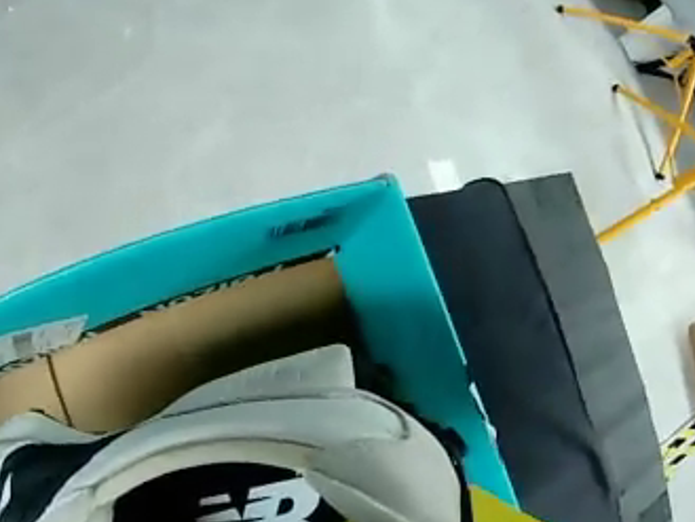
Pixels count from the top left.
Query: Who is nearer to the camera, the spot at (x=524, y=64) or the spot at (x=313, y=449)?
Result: The spot at (x=313, y=449)
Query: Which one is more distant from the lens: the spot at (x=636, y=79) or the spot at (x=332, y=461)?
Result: The spot at (x=636, y=79)
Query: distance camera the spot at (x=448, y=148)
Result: 1.37 m
